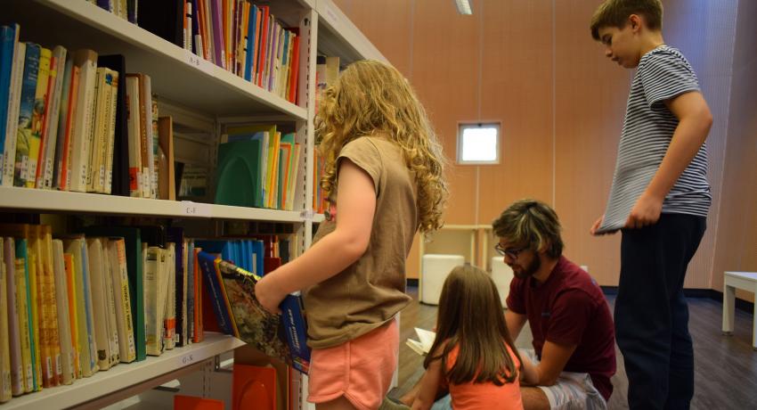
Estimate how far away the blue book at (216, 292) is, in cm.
119.5
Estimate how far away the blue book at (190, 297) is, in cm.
125.2
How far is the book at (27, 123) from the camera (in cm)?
85.6
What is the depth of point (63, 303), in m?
0.928
